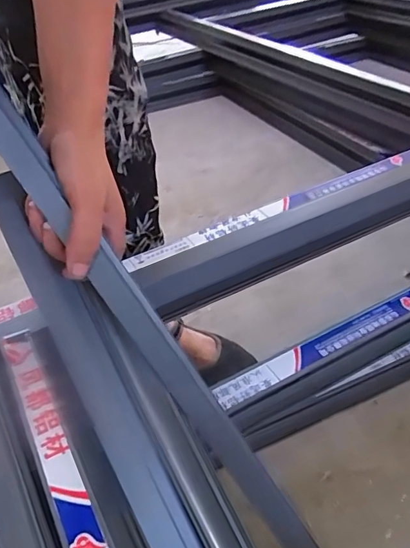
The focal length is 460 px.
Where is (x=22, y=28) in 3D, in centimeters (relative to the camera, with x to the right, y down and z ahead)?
(-16.0, -21.4, 38.8)

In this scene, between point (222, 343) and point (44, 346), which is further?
point (222, 343)

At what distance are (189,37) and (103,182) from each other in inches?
52.97

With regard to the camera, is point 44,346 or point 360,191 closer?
point 44,346

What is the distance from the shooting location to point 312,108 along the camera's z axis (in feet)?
4.084

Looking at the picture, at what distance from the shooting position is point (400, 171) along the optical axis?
99.2 centimetres

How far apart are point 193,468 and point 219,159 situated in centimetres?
100.2

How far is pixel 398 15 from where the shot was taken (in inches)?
68.75

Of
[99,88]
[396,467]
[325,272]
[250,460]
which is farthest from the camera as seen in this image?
[325,272]

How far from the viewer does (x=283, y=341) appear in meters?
0.715

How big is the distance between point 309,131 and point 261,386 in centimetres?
91.9

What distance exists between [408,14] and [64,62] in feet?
5.870

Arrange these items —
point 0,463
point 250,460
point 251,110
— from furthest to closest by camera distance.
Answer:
point 251,110, point 250,460, point 0,463

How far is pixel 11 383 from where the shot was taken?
1.176ft

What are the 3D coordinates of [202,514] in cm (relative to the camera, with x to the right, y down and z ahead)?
(-0.3, 20.3, 38.1)

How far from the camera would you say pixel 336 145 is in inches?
46.35

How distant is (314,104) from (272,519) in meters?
1.070

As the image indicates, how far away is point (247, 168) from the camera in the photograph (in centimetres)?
116.6

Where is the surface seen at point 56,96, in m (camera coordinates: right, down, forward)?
(-0.113, -0.133, 0.336)

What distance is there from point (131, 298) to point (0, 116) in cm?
16.7

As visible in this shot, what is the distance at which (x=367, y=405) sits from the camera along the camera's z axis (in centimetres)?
65.4

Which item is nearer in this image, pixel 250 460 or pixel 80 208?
pixel 80 208

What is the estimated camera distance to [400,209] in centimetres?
100.5
